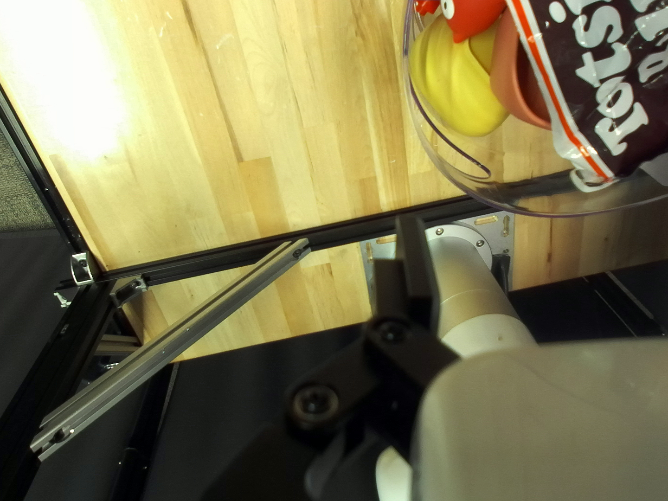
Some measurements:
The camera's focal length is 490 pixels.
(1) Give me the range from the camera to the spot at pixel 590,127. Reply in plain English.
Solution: Measured from the camera, the spot at pixel 590,127 is 29.6 cm away.
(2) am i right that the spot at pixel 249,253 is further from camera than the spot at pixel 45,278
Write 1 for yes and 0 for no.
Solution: 0
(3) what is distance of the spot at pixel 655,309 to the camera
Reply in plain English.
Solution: Seen from the camera, the spot at pixel 655,309 lies at a depth of 75.0 cm.
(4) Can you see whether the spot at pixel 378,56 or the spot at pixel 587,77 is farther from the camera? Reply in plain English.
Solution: Of the spot at pixel 378,56 and the spot at pixel 587,77, the more distant from the viewpoint is the spot at pixel 378,56.
